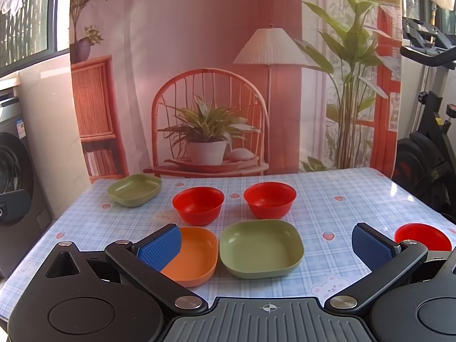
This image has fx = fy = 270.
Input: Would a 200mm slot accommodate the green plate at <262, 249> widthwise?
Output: Yes.
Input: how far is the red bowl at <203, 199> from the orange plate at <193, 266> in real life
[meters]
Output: 0.205m.
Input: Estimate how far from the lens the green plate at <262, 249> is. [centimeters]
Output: 49.4cm.
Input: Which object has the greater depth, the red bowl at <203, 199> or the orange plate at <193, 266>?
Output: The red bowl.
